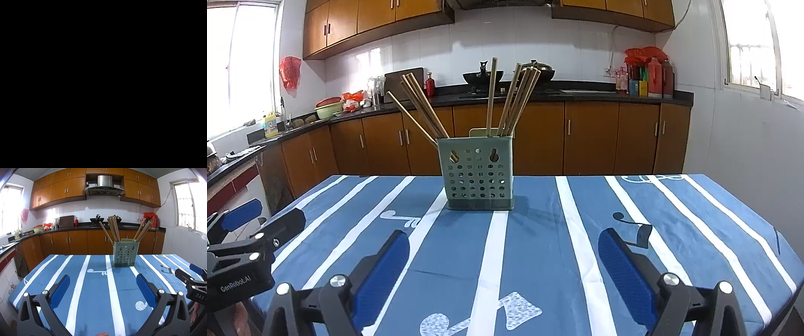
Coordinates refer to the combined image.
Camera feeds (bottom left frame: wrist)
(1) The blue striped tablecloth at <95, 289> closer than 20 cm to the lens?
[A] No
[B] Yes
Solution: A
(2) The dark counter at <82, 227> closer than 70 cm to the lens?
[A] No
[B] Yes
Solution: A
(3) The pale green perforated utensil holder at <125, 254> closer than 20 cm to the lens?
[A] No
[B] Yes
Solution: A
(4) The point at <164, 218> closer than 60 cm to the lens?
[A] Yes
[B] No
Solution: B
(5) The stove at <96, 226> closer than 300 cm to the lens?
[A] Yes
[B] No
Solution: A
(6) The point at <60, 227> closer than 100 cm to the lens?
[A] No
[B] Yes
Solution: A
